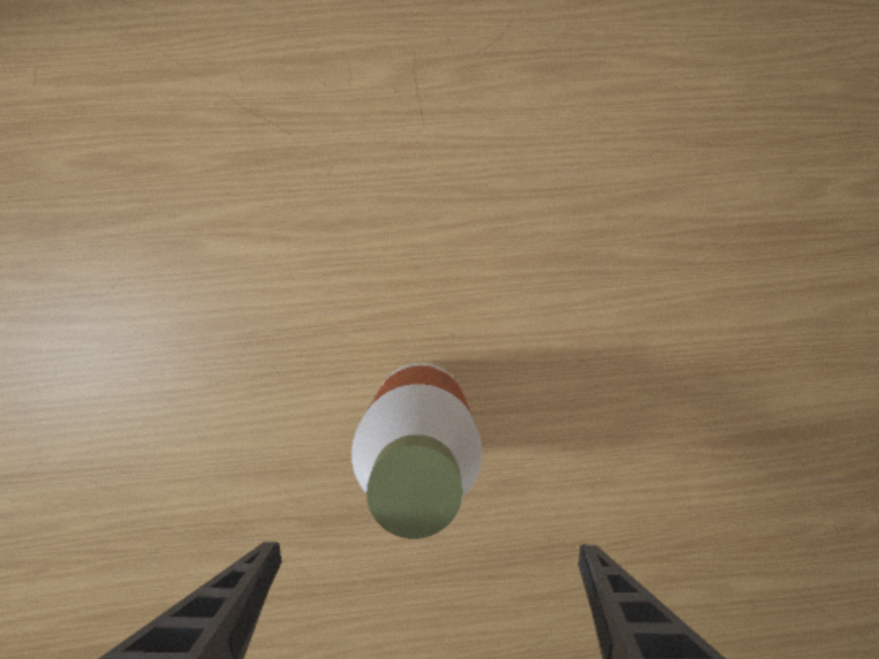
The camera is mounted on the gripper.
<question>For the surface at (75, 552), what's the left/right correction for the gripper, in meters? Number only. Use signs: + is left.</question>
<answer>+0.210</answer>
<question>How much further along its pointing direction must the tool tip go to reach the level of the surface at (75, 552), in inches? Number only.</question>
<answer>4.2</answer>
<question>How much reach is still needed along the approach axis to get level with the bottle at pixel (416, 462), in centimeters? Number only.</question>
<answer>2.1</answer>
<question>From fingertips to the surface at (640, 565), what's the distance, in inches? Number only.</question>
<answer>8.4</answer>
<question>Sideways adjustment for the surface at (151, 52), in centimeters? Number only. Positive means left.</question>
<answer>+15.6</answer>
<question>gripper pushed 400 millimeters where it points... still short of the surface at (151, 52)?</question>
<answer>Nope</answer>
